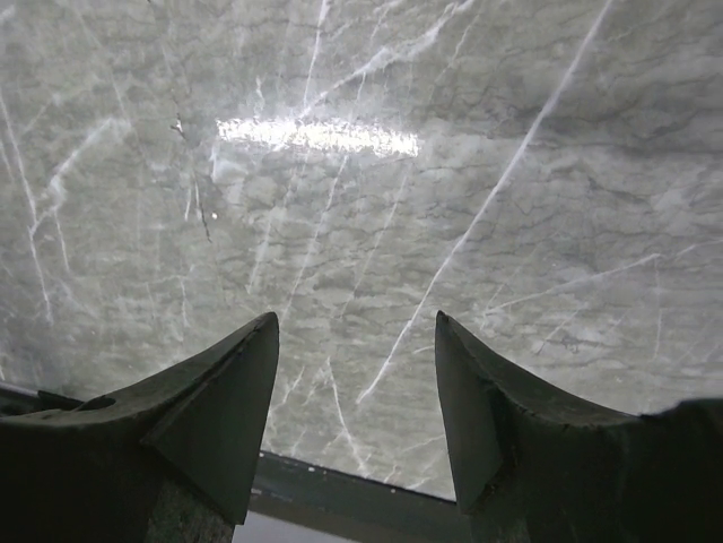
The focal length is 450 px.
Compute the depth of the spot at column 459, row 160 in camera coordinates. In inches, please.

8.5 inches or so.

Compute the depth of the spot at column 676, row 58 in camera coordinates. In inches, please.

6.7 inches or so.

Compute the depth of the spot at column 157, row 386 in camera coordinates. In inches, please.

3.4 inches or so.

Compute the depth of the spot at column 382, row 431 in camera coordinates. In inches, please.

14.0 inches or so.

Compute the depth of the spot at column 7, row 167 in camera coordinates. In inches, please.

12.0 inches or so.

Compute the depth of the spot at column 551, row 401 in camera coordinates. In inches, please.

3.0 inches or so.

